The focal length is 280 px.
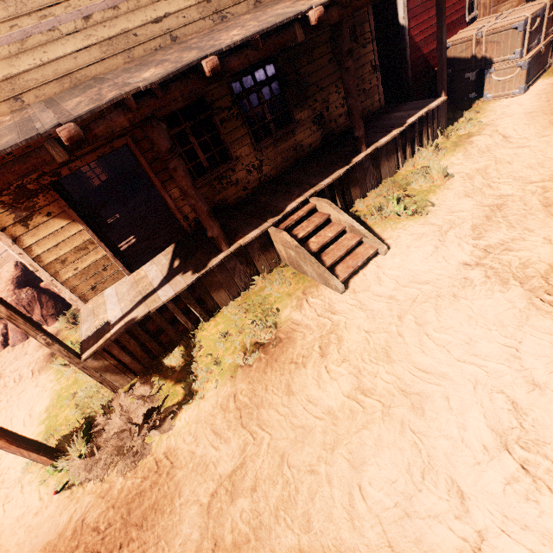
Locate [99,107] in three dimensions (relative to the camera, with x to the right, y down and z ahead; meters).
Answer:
(-2.09, -2.00, 3.27)

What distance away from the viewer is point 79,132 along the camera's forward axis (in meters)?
3.19

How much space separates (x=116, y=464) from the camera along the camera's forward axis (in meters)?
3.74

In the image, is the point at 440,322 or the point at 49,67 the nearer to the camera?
the point at 440,322

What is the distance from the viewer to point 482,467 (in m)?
2.52

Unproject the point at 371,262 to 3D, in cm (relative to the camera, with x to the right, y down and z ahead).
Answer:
(172, -26, 504)

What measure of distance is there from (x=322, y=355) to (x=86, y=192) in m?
14.4

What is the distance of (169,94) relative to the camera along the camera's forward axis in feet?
12.4

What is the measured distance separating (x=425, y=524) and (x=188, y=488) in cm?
256

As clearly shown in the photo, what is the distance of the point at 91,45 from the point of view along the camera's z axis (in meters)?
4.66

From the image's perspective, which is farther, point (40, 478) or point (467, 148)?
point (467, 148)

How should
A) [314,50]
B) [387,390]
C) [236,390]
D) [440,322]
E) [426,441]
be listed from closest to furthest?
[426,441], [387,390], [440,322], [236,390], [314,50]

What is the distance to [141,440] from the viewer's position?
3918 mm

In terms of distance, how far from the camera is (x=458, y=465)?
259cm

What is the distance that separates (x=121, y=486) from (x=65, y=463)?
3.01ft

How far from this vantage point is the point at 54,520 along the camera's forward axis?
367 cm

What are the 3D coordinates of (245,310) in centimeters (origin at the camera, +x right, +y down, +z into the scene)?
(-59, 65, 529)

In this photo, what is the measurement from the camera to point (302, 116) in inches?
286

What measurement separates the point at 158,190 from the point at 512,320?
6525 mm

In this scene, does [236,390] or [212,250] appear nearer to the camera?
[236,390]

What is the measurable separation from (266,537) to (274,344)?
227 cm

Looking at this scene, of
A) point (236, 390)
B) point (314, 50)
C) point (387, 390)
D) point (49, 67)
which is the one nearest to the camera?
point (387, 390)

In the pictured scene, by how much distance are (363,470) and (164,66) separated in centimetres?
558
